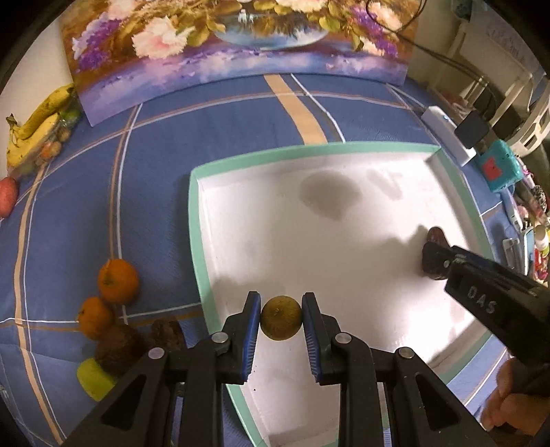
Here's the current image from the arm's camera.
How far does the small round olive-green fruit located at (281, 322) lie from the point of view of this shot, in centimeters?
10.2 centimeters

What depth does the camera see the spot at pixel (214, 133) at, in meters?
0.191 meters

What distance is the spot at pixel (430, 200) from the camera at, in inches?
7.6 inches

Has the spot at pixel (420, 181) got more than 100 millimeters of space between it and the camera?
Yep

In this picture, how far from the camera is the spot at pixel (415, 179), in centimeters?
19.9 centimeters

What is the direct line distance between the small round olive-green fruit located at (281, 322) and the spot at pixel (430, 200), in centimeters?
21.4 centimeters

